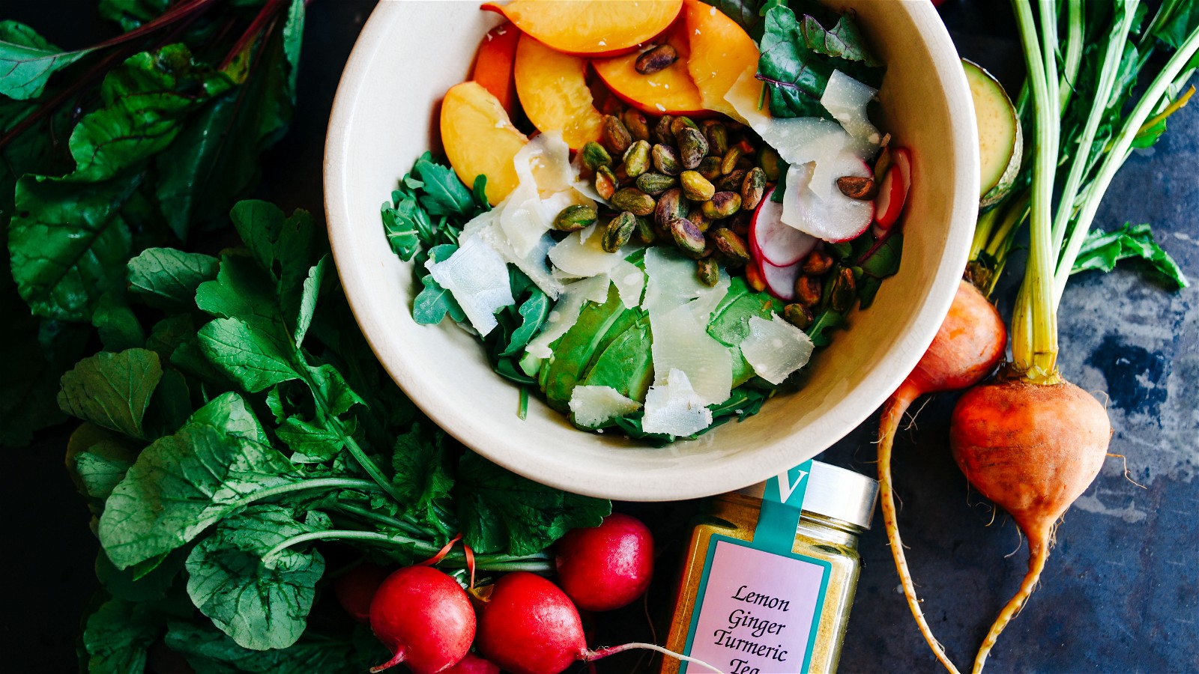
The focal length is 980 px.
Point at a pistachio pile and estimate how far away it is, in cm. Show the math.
Location: (677, 187)
Edges: (585, 171), (760, 197)
Apparent size = √((760 − 585)² + (197 − 171)²) = 177 px
Real size ≈ 5.4 cm
Depth = focal length × real size ÷ apparent size = 980 × 5.4 ÷ 177 = 29.9 cm
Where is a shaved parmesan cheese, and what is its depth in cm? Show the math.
Location: (685, 325)
Edges: (661, 247), (710, 402)
Apparent size = √((710 − 661)² + (402 − 247)²) = 163 px
Real size ≈ 4.9 cm
Depth = focal length × real size ÷ apparent size = 980 × 4.9 ÷ 163 = 29.5 cm
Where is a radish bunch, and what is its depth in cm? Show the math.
Location: (509, 607)
Edges: (377, 636), (650, 574)
Apparent size = √((650 − 377)² + (636 − 574)²) = 280 px
Real size ≈ 9.0 cm
Depth = focal length × real size ÷ apparent size = 980 × 9.0 ÷ 280 = 31.5 cm
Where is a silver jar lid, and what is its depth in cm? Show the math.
Location: (833, 494)
Edges: (737, 490), (877, 499)
Apparent size = √((877 − 737)² + (499 − 490)²) = 140 px
Real size ≈ 4.4 cm
Depth = focal length × real size ÷ apparent size = 980 × 4.4 ÷ 140 = 30.8 cm
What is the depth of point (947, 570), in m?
0.35
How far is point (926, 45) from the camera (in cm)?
26.3
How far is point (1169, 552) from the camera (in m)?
0.35
